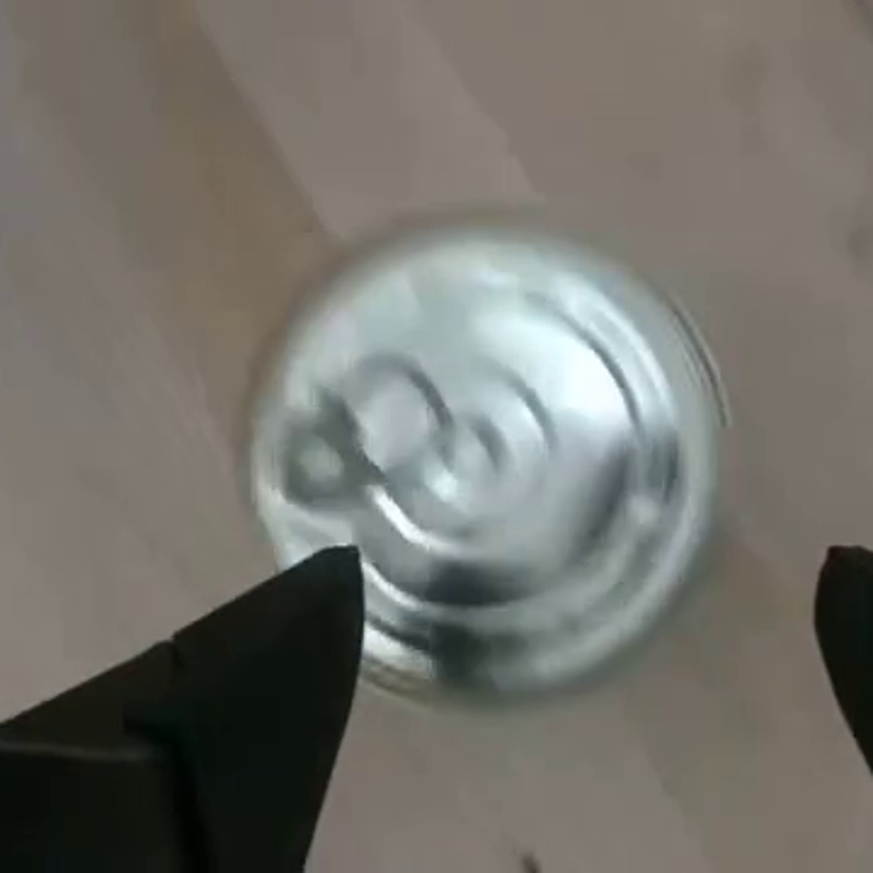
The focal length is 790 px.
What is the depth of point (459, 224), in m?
0.180
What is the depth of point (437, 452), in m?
0.175
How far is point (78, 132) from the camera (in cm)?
20.1
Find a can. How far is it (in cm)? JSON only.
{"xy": [488, 461], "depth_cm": 17.3}
